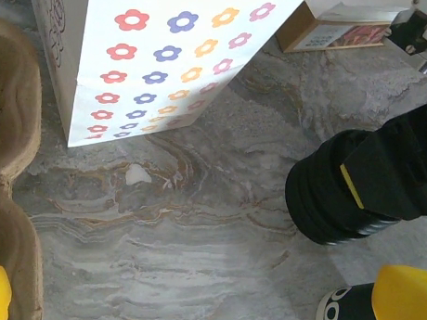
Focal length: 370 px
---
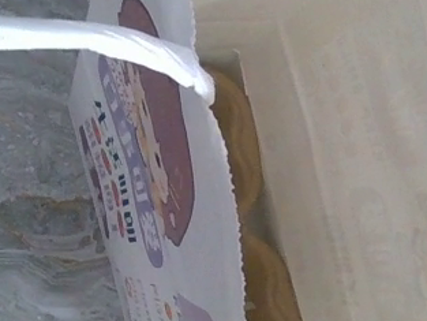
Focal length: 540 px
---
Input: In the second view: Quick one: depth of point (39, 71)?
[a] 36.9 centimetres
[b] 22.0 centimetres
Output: a
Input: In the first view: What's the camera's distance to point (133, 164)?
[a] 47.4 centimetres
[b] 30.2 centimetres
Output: b
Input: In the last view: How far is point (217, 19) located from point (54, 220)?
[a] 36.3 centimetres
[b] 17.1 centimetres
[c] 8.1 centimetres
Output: b
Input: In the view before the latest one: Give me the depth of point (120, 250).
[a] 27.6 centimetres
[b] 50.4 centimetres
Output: a
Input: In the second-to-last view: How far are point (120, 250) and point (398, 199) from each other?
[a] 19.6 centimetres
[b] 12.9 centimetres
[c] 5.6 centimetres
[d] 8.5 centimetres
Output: a
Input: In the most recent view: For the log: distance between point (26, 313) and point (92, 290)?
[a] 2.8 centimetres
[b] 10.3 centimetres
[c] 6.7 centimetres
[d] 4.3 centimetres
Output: d
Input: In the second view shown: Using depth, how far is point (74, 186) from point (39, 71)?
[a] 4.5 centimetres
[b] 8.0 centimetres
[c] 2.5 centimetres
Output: b
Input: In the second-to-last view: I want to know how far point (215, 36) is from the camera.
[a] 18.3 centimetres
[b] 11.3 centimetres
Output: a
